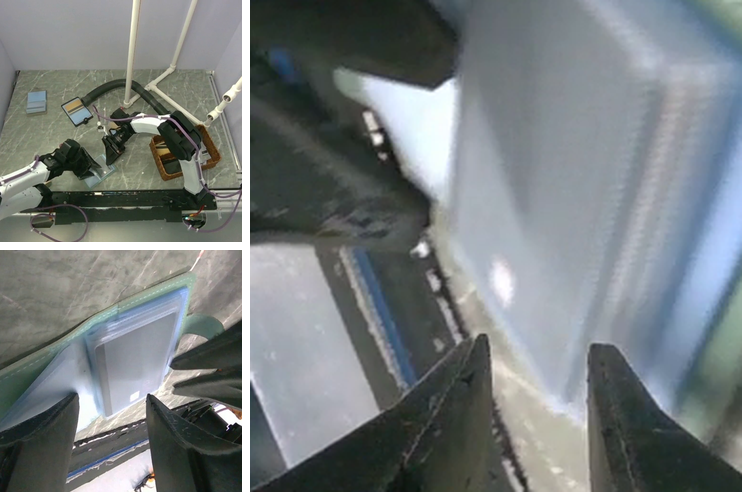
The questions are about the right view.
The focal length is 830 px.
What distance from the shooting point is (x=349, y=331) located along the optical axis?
0.361 meters

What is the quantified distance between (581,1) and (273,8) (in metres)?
0.083

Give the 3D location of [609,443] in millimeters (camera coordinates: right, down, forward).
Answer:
(13, 23, 94)

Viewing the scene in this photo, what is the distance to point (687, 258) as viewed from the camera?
0.429 feet

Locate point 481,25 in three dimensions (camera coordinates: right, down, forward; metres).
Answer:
(-0.002, -0.041, 0.157)

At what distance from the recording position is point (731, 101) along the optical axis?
0.361ft

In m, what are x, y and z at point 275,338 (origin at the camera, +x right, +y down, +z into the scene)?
(-0.140, 0.059, 0.545)

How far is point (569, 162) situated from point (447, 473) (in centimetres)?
6.1

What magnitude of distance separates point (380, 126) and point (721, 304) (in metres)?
0.151

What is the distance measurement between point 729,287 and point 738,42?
0.038 meters

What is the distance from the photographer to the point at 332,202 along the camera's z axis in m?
0.147

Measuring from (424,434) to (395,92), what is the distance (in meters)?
0.153

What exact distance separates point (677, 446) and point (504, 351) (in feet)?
0.482

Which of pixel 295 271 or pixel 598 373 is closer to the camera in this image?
pixel 598 373

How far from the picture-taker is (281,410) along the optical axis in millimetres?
649

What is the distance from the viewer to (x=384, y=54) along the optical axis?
183 mm

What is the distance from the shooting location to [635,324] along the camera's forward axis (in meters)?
0.148

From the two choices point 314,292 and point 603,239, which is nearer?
point 603,239

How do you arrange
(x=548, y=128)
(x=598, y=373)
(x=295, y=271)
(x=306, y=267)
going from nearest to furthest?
(x=598, y=373), (x=548, y=128), (x=306, y=267), (x=295, y=271)

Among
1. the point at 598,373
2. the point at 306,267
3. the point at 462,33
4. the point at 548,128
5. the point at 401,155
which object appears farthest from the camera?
the point at 306,267

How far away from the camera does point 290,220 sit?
15.0cm

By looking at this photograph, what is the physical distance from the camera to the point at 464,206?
18.8 centimetres
